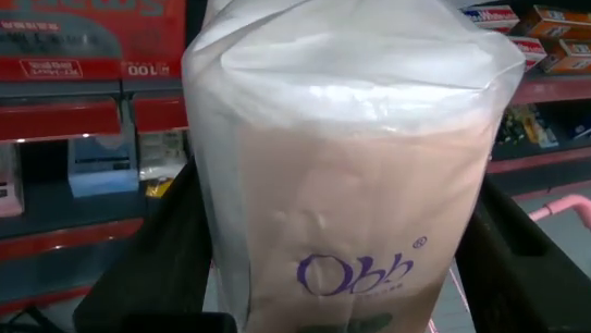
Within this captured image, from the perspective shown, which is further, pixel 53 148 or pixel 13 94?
pixel 53 148

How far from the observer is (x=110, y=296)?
71 millimetres

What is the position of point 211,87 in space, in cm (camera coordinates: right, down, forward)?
(-1.6, -1.5, 6.7)

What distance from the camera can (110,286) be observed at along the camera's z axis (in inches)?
2.87

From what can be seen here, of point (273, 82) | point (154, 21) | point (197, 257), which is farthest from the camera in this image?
point (154, 21)

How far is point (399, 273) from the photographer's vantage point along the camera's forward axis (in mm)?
87

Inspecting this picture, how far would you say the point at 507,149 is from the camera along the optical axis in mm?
1052

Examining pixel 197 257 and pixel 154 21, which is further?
pixel 154 21

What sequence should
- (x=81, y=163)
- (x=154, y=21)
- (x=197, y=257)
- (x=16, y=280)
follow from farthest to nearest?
(x=16, y=280) → (x=81, y=163) → (x=154, y=21) → (x=197, y=257)

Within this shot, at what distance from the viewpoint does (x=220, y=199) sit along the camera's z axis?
0.264ft

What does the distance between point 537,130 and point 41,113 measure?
1.278 m

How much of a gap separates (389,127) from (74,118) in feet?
1.204

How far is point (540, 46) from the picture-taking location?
21.81 inches

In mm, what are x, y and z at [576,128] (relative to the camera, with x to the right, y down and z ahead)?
(898, -120, 1121)

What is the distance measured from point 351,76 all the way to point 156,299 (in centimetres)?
5.8

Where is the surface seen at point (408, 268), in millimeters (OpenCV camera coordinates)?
(28, 25, 87)

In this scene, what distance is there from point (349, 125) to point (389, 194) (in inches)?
0.72

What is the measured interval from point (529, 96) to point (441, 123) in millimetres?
655

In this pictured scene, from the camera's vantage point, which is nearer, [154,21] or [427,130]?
[427,130]

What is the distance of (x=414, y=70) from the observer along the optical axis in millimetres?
70

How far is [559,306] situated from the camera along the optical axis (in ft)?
0.222

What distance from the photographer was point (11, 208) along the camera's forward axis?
0.640m
